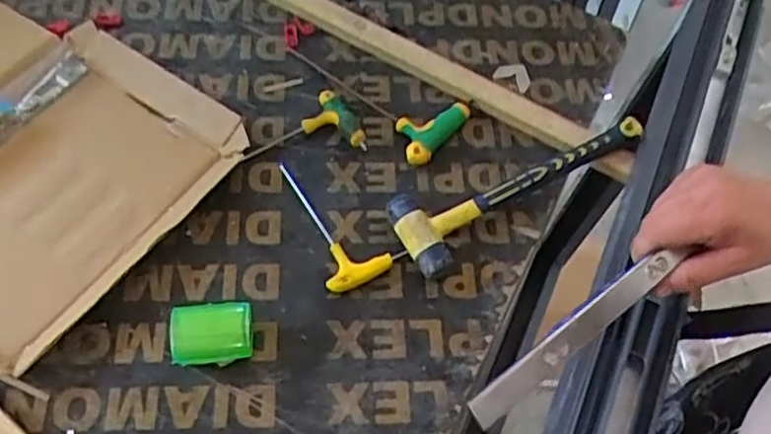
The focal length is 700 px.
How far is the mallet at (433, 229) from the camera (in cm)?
65.4
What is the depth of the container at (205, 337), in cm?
56.1
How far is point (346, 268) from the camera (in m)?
0.621
